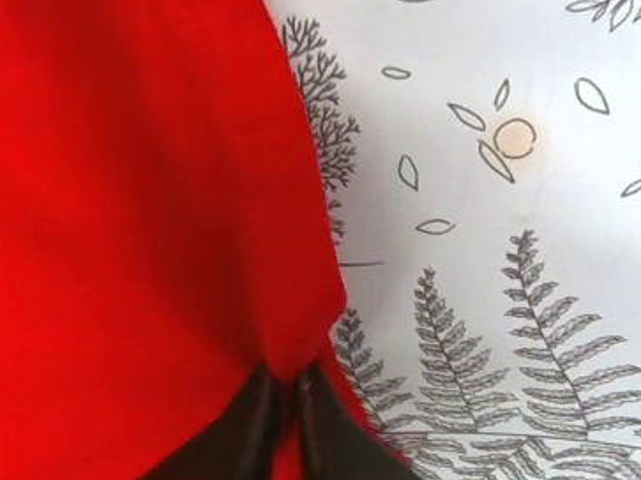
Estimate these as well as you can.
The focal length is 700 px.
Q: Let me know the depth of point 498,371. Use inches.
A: approx. 5.9 inches
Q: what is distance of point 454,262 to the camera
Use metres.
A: approx. 0.137 metres
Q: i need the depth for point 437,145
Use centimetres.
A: approx. 12.6 centimetres
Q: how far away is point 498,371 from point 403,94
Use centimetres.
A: approx. 6.4 centimetres
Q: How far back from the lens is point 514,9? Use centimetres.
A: approx. 11.6 centimetres
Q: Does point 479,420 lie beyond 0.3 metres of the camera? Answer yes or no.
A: no
